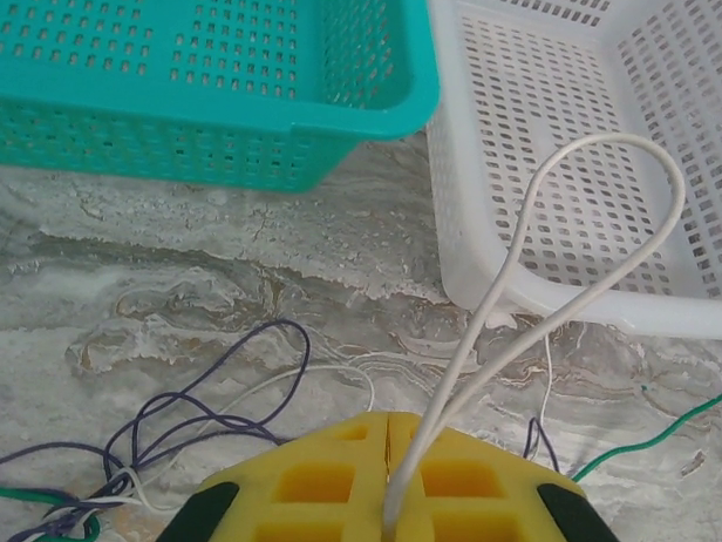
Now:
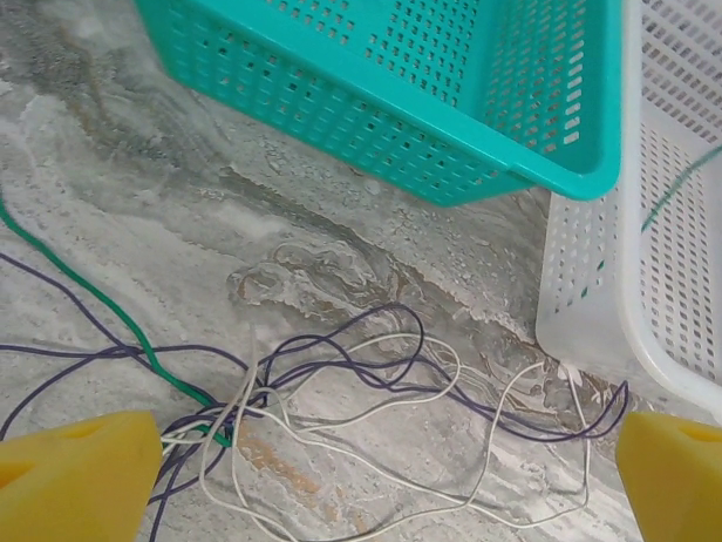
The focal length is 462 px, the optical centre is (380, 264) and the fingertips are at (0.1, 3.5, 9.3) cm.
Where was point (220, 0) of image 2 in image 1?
out of view
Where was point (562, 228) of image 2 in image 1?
[436, 170]
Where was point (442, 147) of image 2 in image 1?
[235, 134]
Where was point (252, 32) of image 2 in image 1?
out of view
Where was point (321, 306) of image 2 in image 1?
[187, 346]
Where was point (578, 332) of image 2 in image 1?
[471, 280]
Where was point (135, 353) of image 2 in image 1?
out of view
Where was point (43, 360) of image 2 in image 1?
out of view
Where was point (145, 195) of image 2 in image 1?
out of view
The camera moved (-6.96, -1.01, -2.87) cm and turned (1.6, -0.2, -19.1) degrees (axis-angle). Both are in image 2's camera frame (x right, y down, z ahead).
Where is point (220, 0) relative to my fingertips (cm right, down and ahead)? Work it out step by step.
Match in image 1: out of view, so can't triangulate
Depth ≈ 15.8 cm
Right of the camera ≈ -5.5 cm
Down from the camera ≈ -9.2 cm
Offset = (right, down, depth) − fingertips = (-5.5, -9.2, 15.8) − (0.1, 3.5, 9.3) = (-5.6, -12.7, 6.5) cm
Between the fingers? no
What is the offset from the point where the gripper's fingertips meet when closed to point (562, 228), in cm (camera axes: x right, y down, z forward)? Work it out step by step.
Match in image 1: (436, 170)
Lens distortion: small
Corrected for the turn = (436, 170) rotated by (-1.6, 0.2, 19.1) degrees = (463, 207)
Parallax in x = 463 − 562 = -99 px
Pixels from centre = 463 − 380 = 83 px
Depth = (focal length × move right − pixels from centre × move ahead) ÷ parallax = (462 × (-6.96) − 83 × (-2.87)) ÷ (-99) = (-3215.52 − (-238.21)) ÷ (-99) = -2977.31 ÷ (-99) = 30.1 cm
Right of the camera = (x − centre x) × depth ÷ focal length = (562 − 380) × 30.1 ÷ 462 = 11.9 cm
Down from the camera = (y − centre y) × depth ÷ focal length = (228 − 264) × 30.1 ÷ 462 = -2.3 cm
Offset = (right, down, depth) − fingertips = (11.9, -2.3, 30.1) − (0.1, 3.5, 9.3) = (11.8, -5.8, 20.8) cm
Between the fingers? no
